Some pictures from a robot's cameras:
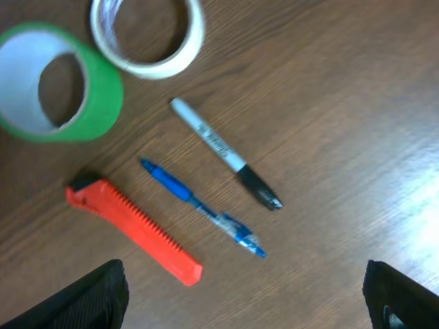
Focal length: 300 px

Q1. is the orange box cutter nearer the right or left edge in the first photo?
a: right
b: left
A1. b

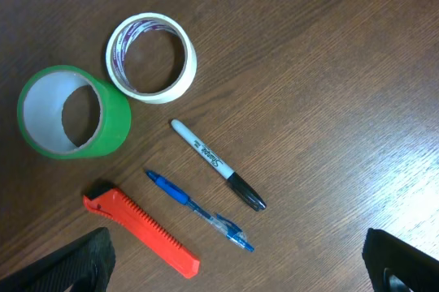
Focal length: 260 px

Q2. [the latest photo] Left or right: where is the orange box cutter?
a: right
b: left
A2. b

